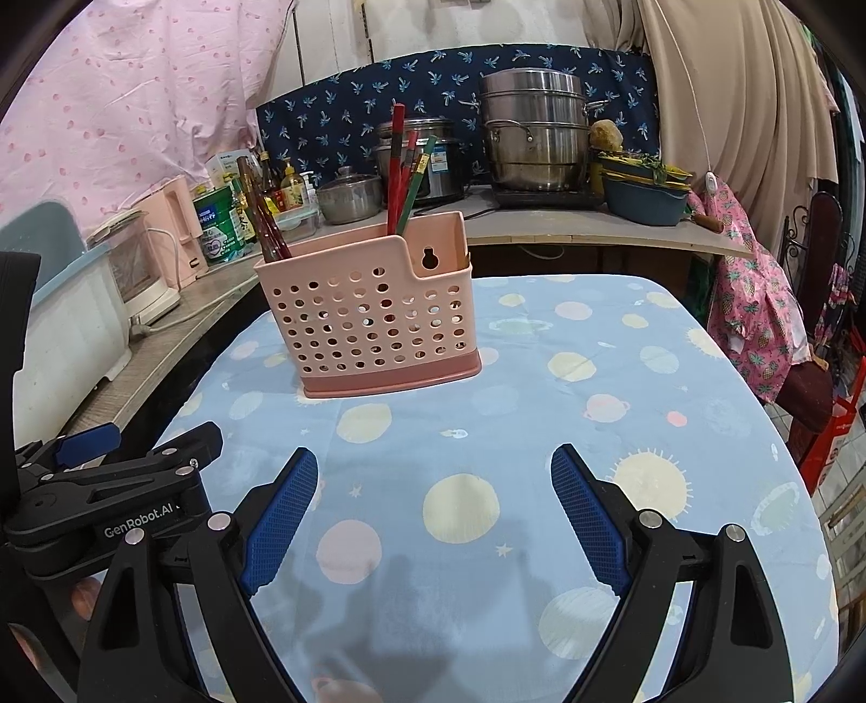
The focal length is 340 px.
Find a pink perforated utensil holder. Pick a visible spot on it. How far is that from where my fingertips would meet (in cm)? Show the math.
Where the fingertips would meet: pixel (438, 455), depth ≈ 12.9 cm
Pink perforated utensil holder: pixel (371, 311), depth ≈ 27.6 cm
Forward = object depth - fingertip depth = 27.6 - 12.9 = 14.7 cm
Right of the fingertips ≈ -5.5 cm
Down from the fingertips ≈ -8.0 cm
Straight-line distance = sqrt(forward^2 + right^2 + down^2) = sqrt(14.7^2 + (-5.5)^2 + (-8.0)^2) = 17.6 cm
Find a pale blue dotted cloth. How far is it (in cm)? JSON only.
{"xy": [434, 575], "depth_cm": 17.8}
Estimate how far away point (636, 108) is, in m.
0.690
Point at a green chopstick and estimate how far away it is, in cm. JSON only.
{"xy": [404, 216], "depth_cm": 27.3}
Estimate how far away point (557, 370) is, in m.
0.310
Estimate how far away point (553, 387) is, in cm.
29.3
